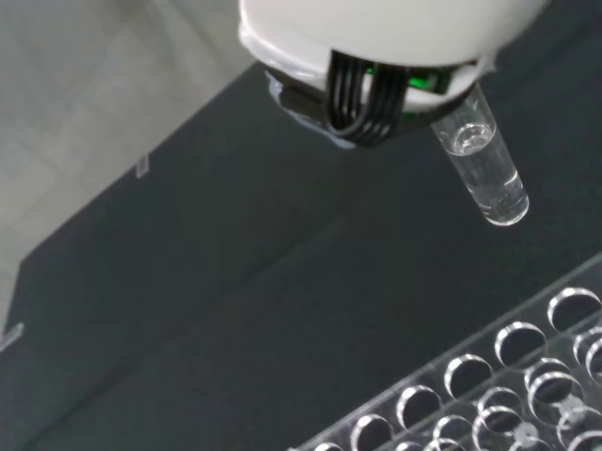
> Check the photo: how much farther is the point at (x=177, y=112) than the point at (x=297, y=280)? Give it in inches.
21.3 inches
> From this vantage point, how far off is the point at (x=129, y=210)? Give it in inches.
26.4 inches
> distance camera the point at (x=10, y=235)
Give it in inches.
39.6 inches
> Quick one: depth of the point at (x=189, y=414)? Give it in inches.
16.4 inches
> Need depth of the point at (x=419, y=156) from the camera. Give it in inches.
16.8 inches
